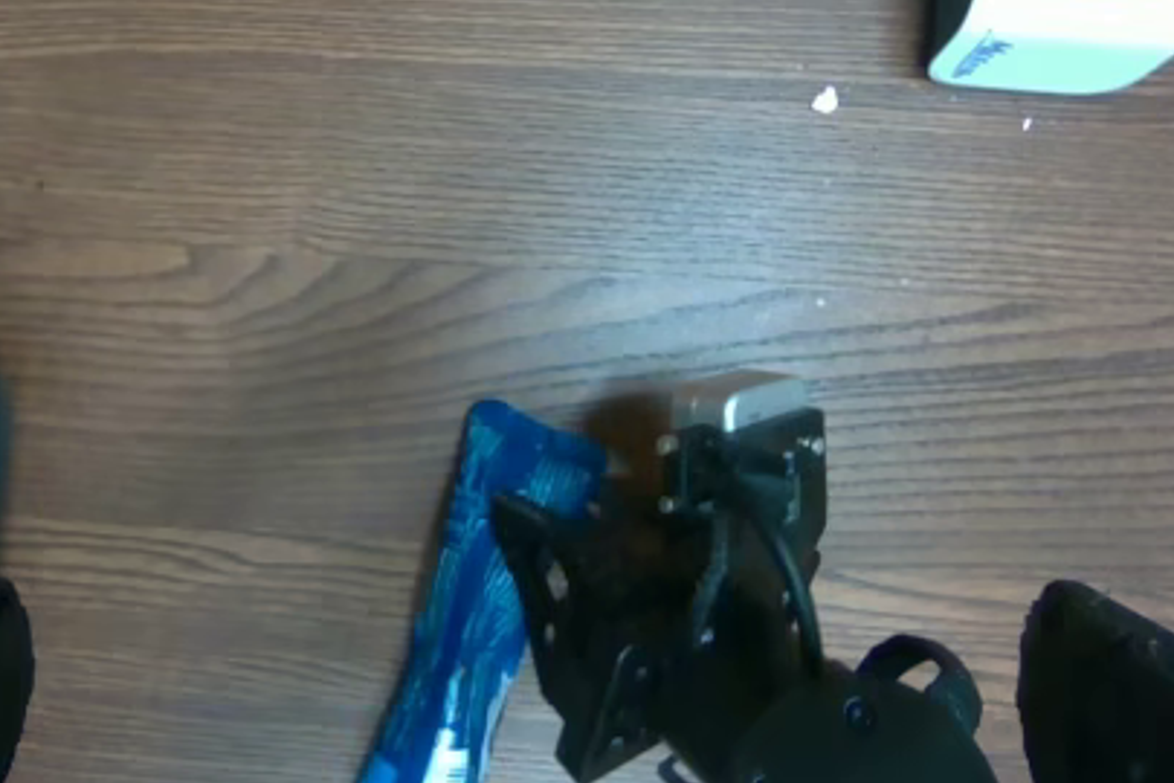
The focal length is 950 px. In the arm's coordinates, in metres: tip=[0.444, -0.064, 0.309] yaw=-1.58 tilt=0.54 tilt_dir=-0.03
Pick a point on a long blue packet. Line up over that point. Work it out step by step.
Long blue packet: pixel (529, 459)
Where the gripper would land: (499, 444)
Offset right in the image ≈ 0.012 m
Offset up in the image ≈ -0.004 m
Image right, in the arm's axes = (cos(yaw), sin(yaw)) = (cos(-1.58), sin(-1.58)) = (-0.009, -1.000)
Image up, in the arm's axes = (-sin(yaw), cos(yaw)) = (1.000, -0.009)
Move = offset right × image right + offset up × image up = 0.012 × (-0.009, -1.000) + (-0.004) × (1.000, -0.009) = (-0.004, -0.012) m
Target = tip + move = (0.444, -0.064) + (-0.004, -0.012) = (0.440, -0.076) m
Length of the move = √((-0.004)² + (-0.012)²) = 0.013 m
Lined up before moving (within 0.02 m)? 0.013 < 0.02, so yes
